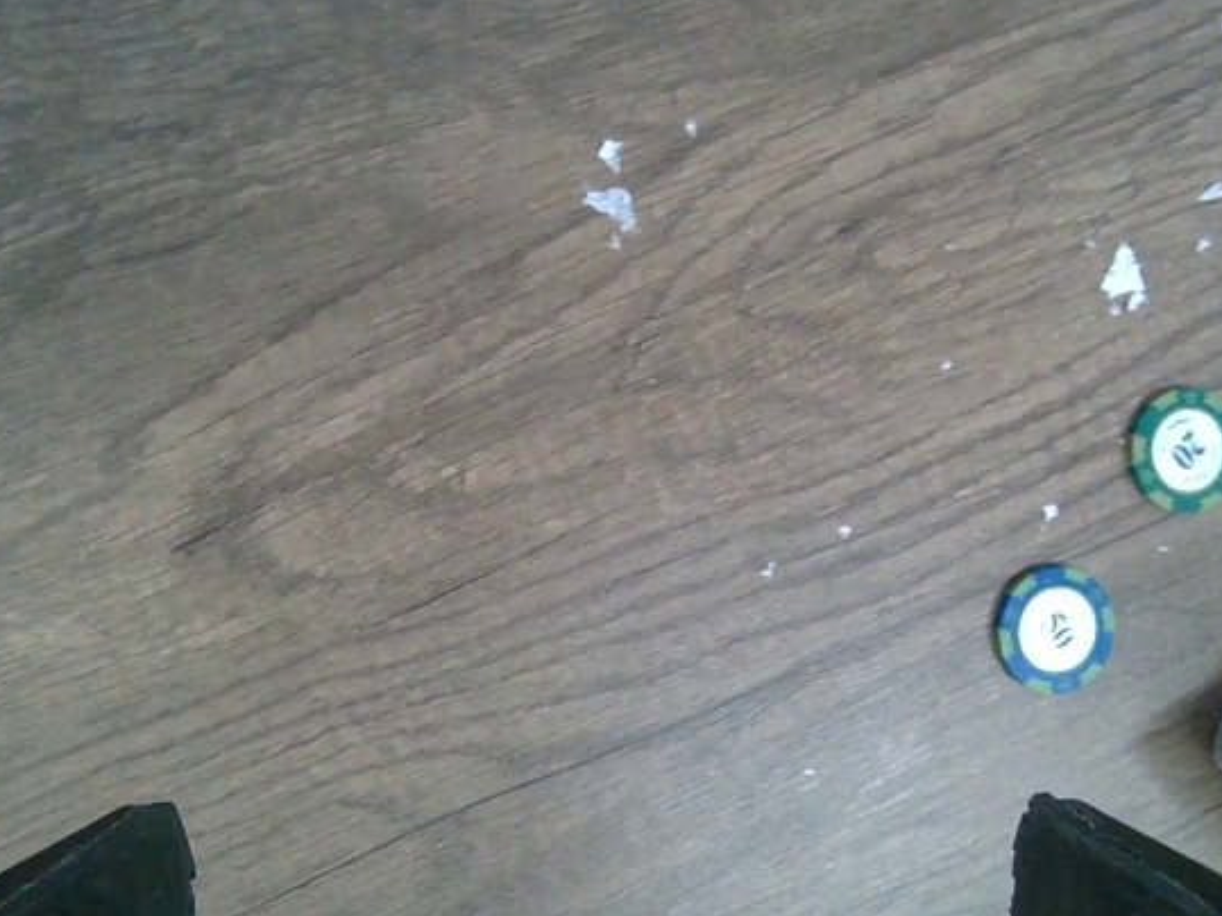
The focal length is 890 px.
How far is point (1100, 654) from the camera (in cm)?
27.7
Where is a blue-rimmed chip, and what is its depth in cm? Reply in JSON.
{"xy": [1057, 620], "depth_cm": 27.4}
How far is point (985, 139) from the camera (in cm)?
26.7
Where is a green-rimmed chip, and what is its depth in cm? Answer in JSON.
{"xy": [1184, 434], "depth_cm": 27.9}
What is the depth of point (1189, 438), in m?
0.279
